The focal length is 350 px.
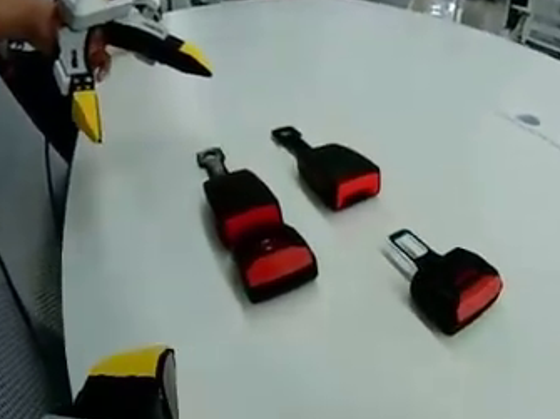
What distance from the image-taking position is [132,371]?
91 mm

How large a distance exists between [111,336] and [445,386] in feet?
0.74

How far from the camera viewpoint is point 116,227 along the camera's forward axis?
317 millimetres

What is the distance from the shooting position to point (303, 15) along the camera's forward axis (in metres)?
1.08

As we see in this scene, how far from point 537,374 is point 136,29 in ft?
1.51

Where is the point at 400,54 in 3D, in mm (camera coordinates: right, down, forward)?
(258, -356, 715)

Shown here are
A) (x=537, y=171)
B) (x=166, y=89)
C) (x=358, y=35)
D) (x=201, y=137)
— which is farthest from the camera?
(x=358, y=35)

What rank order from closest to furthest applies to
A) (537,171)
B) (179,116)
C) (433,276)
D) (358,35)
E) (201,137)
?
(433,276)
(537,171)
(201,137)
(179,116)
(358,35)

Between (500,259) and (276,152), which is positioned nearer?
(500,259)

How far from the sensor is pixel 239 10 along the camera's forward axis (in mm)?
1282

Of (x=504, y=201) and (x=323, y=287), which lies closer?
(x=323, y=287)

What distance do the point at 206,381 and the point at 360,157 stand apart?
233mm

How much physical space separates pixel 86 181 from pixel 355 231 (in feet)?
1.06

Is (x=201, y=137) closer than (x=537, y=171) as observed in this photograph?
No

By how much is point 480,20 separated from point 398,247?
212.72 inches

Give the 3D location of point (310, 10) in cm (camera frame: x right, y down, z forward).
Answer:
(7.8, -74.4, 118.5)

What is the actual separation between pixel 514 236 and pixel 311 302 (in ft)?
0.63

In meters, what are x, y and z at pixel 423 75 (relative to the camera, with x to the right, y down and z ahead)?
(0.264, -0.258, 0.601)

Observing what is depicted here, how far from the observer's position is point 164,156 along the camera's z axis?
0.42m

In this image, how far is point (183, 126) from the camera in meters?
0.48

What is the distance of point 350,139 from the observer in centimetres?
41.5

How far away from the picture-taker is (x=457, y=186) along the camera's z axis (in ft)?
1.08

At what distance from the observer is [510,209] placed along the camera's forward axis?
29.4cm
